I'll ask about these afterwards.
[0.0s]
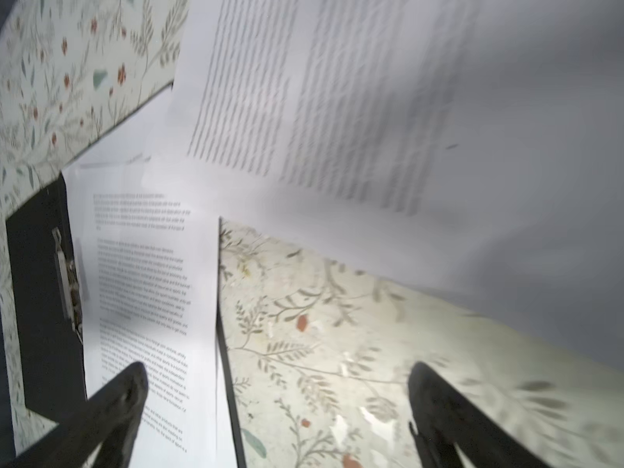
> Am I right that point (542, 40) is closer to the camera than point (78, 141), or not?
Yes.
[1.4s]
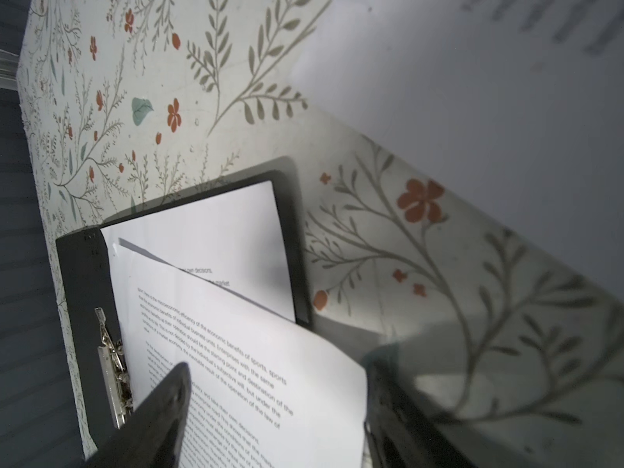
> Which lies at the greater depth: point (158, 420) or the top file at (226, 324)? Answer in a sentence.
Seen from the camera, of point (158, 420) and the top file at (226, 324) the further one is the top file at (226, 324).
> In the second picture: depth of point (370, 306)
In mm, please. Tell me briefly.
The distance from the camera to point (370, 306) is 95 mm.
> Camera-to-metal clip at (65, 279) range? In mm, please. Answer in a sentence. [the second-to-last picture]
From where the picture was taken, the metal clip at (65, 279) is about 261 mm away.
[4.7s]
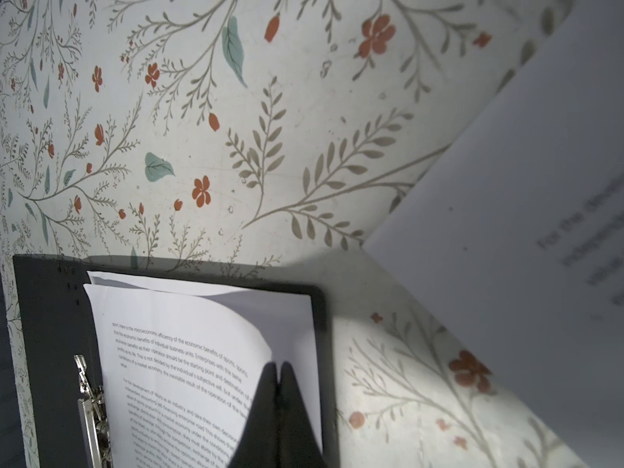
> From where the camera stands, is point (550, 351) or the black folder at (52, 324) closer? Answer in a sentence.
Between point (550, 351) and the black folder at (52, 324), the lens is nearest to point (550, 351).
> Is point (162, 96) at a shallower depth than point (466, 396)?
No.
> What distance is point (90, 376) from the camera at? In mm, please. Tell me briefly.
The z-distance from the camera to point (90, 376) is 219 mm.
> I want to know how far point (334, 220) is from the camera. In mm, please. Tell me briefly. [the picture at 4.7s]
The depth at point (334, 220) is 111 mm.
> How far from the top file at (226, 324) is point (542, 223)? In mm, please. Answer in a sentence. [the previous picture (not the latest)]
From point (542, 223) to the top file at (226, 324) it is 130 mm.
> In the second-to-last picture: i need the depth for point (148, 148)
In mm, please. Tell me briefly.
In camera coordinates, point (148, 148) has a depth of 168 mm.
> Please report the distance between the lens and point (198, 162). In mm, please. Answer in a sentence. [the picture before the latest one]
The estimated depth of point (198, 162) from the camera is 138 mm.
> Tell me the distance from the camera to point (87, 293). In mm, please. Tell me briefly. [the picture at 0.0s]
The z-distance from the camera to point (87, 293) is 276 mm.
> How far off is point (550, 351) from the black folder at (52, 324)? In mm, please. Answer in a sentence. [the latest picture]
The direct distance between the black folder at (52, 324) and point (550, 351) works out to 424 mm.
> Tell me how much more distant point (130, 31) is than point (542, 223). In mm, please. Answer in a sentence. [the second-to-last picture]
From the camera, point (130, 31) is more distant than point (542, 223) by 92 mm.
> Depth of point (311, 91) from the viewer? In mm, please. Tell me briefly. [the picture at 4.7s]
The z-distance from the camera to point (311, 91) is 109 mm.
